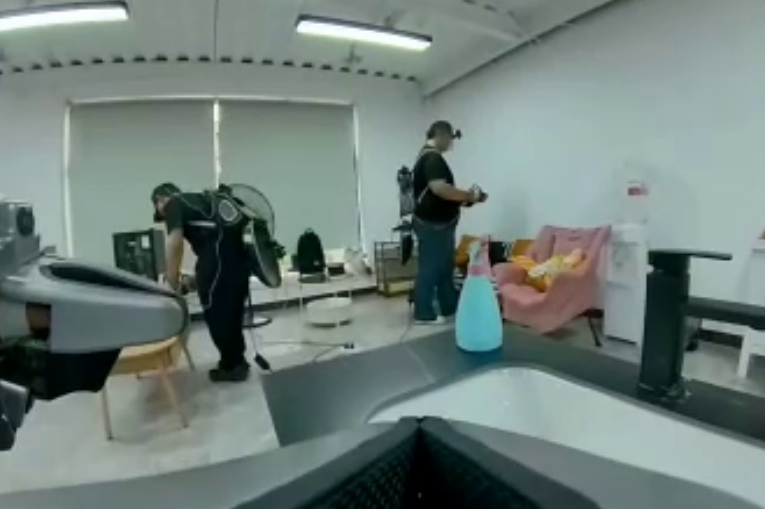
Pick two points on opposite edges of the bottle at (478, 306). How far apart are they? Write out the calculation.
Actual span ≈ 19.1 cm
Opposite edges: (478, 240), (478, 349)
Apparent span = 349 - 240 = 109 px
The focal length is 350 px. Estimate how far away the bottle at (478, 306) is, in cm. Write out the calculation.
Depth = focal length · actual span / apparent span = 350 · 19.1 / 109 = 61.3 cm
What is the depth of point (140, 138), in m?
3.259
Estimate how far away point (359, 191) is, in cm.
448.5
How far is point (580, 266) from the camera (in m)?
2.250
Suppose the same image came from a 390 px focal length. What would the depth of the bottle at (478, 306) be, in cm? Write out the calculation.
Depth = focal length · actual span / apparent span = 390 · 19.1 / 109 = 68.3 cm
